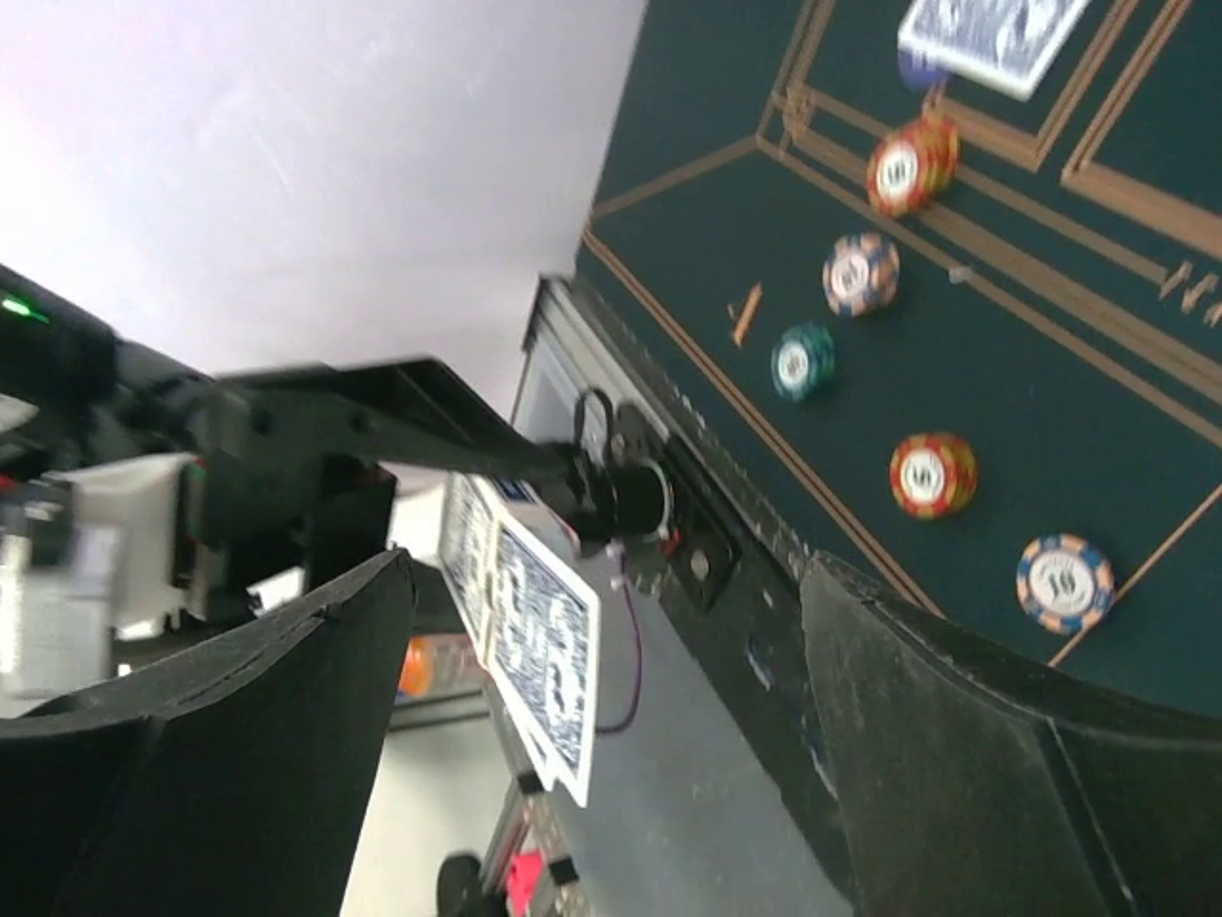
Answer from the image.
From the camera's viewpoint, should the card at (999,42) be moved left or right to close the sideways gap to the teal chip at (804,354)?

left

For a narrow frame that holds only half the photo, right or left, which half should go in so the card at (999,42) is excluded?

left

